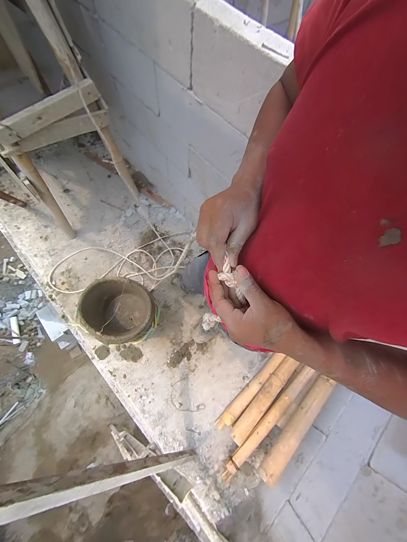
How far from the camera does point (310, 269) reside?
18.6cm

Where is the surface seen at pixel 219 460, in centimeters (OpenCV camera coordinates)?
(8.8, 102.4, 103.6)

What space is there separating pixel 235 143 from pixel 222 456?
1.514 m

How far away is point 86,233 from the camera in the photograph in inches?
56.20

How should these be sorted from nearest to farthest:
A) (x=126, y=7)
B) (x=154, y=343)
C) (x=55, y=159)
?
(x=126, y=7) → (x=154, y=343) → (x=55, y=159)

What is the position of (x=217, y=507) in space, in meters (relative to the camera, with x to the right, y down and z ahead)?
(0.072, 1.193, 0.970)

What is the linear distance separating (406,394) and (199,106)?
0.944 meters

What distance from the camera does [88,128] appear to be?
990 mm

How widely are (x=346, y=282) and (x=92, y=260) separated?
4.995 feet

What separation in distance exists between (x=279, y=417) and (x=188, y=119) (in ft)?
4.869

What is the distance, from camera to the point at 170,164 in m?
1.185

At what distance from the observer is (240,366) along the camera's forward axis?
46.55 inches

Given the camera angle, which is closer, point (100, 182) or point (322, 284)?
point (322, 284)

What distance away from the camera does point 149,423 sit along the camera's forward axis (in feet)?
3.510

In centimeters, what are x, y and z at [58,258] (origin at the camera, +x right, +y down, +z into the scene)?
(-103.4, -8.9, 136.9)

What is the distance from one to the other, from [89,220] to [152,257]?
0.595 meters

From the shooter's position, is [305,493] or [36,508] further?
[305,493]

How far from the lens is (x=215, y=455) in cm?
104.4

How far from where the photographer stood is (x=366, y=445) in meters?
0.775

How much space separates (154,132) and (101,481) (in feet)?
4.691

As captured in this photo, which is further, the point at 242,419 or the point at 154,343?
the point at 154,343

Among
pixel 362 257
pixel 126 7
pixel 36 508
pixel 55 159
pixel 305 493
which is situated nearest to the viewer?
pixel 362 257

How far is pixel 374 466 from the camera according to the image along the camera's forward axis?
0.707 metres
